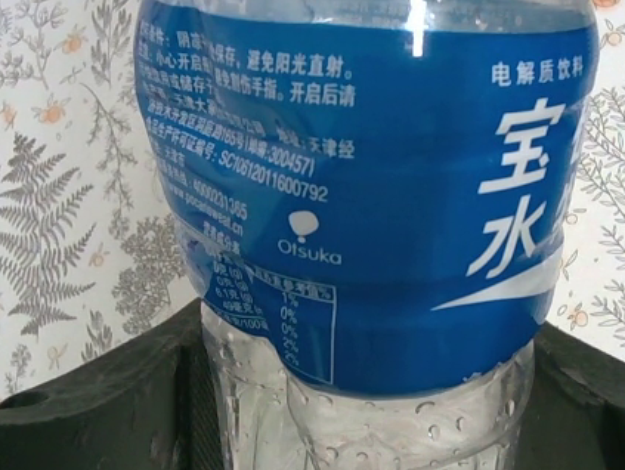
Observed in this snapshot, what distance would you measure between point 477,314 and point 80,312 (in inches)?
15.90

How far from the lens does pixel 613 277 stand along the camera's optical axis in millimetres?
308

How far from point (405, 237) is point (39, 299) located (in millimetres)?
434

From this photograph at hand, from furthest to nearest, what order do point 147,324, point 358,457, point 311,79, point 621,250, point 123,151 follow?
point 123,151
point 147,324
point 621,250
point 358,457
point 311,79

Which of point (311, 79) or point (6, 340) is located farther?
point (6, 340)

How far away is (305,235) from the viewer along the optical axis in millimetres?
67

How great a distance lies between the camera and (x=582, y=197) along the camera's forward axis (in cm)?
31.9

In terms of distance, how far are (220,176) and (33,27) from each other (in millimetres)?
490

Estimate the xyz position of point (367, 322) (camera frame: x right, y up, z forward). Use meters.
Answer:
(0.007, -0.011, 0.070)

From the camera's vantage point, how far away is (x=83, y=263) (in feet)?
1.415

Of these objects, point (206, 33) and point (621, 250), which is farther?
point (621, 250)

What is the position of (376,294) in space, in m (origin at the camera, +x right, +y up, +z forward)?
(0.008, -0.007, 0.068)

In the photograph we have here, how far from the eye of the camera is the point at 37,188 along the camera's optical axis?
456mm

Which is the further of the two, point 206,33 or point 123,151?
point 123,151

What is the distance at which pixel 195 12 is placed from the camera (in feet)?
0.212

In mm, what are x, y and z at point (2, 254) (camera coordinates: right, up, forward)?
(-235, -15, 458)

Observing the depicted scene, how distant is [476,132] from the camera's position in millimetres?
59

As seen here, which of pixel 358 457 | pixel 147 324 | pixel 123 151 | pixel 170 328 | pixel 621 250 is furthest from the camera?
pixel 123 151

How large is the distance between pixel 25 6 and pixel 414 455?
52.3 cm

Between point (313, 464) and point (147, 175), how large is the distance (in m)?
0.361

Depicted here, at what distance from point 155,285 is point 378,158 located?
36.9 centimetres

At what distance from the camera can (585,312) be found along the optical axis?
1.020ft

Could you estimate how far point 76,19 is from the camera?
1.529ft
